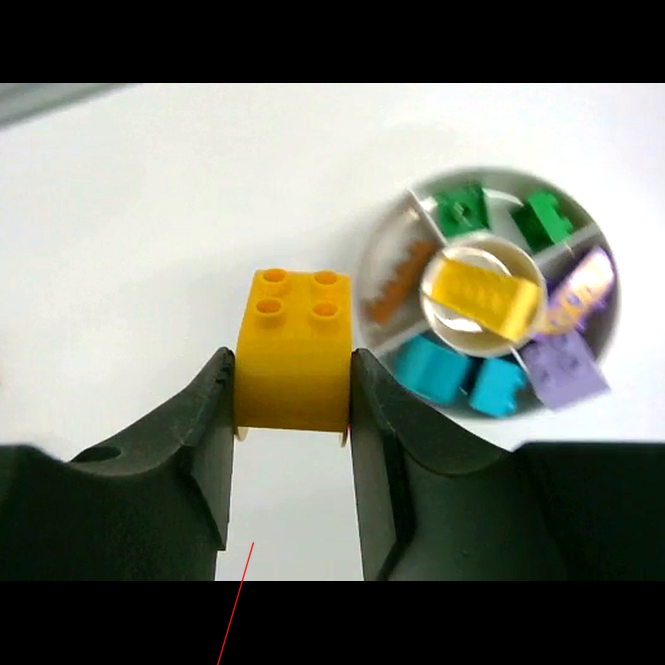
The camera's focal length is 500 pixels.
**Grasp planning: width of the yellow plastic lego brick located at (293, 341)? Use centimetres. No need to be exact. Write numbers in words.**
three centimetres

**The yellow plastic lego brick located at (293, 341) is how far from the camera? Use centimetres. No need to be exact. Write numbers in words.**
fourteen centimetres

